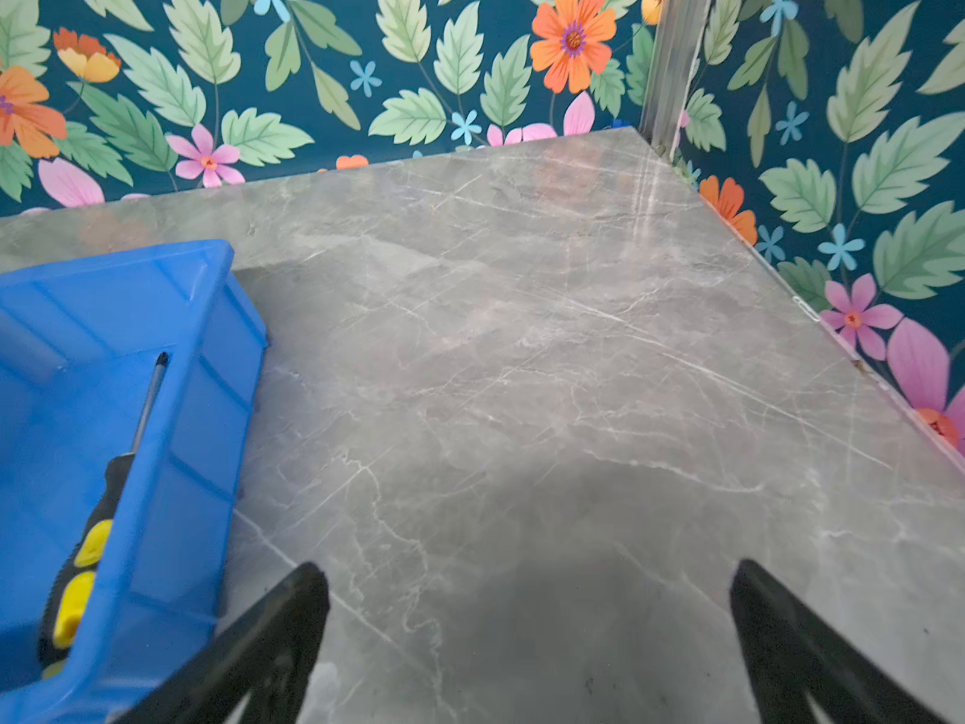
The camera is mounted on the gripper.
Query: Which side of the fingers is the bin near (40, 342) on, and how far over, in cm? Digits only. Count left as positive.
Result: 26.3
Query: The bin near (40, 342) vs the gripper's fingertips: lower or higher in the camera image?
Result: higher
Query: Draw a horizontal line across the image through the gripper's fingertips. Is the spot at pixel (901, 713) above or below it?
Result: below
